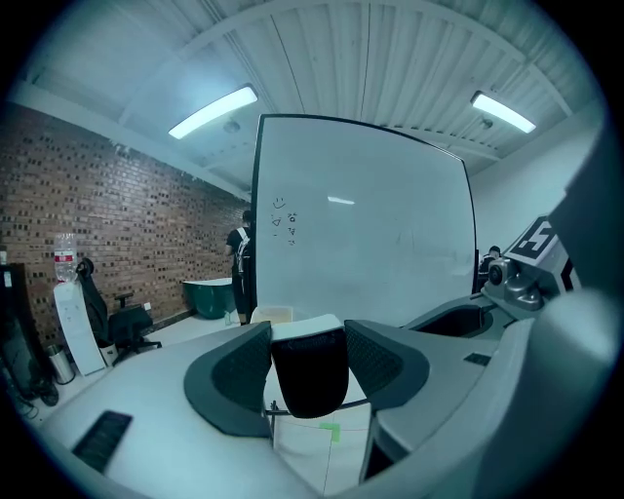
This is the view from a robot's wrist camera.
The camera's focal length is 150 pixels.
| depth reading for the spot at x=300, y=115 | 487mm |
| line length the eraser @ x=309, y=376 to the spot at x=286, y=340 | 36mm |
| the eraser @ x=309, y=376 depth (from camera) | 86mm |
| the spot at x=286, y=340 or the spot at x=381, y=169 in front | the spot at x=286, y=340 |
| measured depth of the spot at x=183, y=315 | 1877mm |
